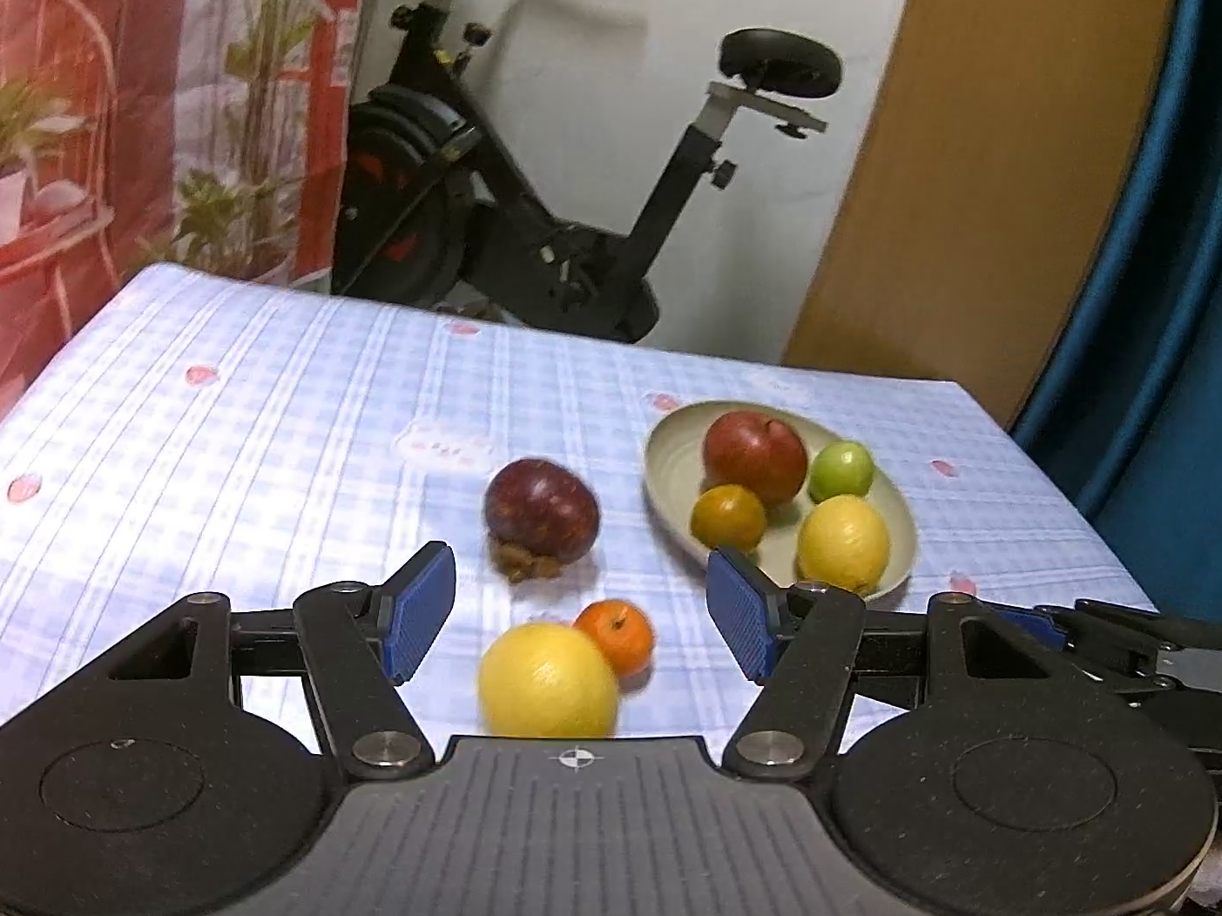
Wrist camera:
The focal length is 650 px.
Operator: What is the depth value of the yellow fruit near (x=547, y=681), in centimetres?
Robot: 22.7 centimetres
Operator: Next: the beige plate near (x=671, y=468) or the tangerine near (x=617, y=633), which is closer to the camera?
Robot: the tangerine
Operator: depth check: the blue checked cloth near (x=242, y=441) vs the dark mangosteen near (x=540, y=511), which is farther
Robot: the blue checked cloth
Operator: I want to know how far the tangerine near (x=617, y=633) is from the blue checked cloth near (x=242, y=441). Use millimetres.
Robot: 254 millimetres
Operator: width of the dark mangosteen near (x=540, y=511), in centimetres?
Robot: 5.7 centimetres
